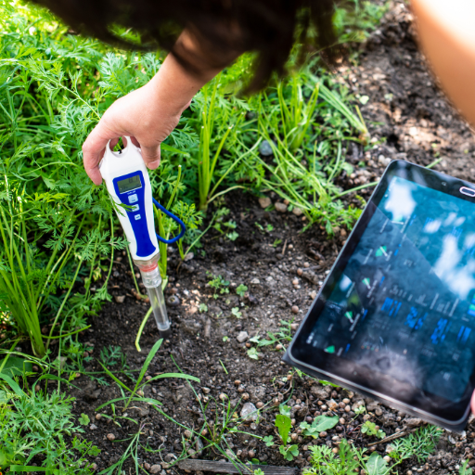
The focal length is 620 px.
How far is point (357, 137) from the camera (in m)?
0.775
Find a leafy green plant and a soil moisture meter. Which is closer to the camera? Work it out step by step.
Leafy green plant: at (140, 381), depth ≈ 60.8 cm
Soil moisture meter: at (138, 220), depth ≈ 52.0 cm
Depths: 52.0 < 60.8
Closer to the camera: soil moisture meter
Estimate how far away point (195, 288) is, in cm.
67.0
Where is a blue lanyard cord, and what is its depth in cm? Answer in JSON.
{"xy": [174, 219], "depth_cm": 60.6}
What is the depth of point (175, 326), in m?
0.644
